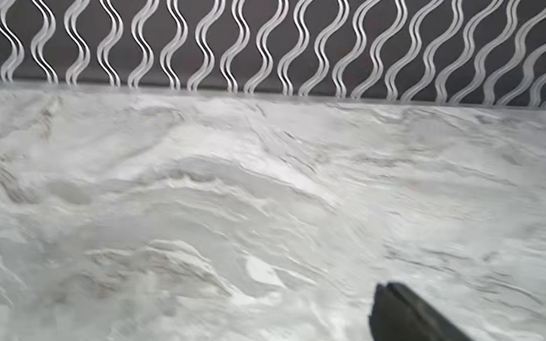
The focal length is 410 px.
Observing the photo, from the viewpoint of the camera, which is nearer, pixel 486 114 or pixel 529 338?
pixel 529 338

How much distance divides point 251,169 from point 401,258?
0.16 metres

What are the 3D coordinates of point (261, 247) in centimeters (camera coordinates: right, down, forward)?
(-1.4, 6.3, 40.2)

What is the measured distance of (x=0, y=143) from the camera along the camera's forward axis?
0.38 m

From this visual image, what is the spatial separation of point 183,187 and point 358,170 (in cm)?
20.5

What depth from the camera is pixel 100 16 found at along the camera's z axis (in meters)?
0.44

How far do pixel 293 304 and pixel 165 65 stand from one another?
0.30 metres

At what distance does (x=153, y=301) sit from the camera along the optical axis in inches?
13.39

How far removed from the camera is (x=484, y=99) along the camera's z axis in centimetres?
65.2

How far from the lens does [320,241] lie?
0.43m

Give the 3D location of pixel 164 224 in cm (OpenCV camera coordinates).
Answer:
(-10.3, 4.7, 38.5)

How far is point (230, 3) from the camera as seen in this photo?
0.46 meters

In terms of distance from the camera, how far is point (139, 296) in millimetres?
339

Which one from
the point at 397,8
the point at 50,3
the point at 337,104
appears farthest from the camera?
the point at 337,104

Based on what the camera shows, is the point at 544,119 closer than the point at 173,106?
No

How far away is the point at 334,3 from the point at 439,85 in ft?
0.67

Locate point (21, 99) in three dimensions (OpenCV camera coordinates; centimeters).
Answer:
(-29.4, -7.3, 42.5)

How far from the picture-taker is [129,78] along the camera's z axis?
504 mm

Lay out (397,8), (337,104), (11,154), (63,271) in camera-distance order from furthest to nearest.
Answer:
(337,104), (397,8), (11,154), (63,271)

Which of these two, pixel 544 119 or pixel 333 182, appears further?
pixel 544 119

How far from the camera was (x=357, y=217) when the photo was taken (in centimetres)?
45.8

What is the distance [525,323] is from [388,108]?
26.4 centimetres

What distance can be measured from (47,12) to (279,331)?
0.40 m
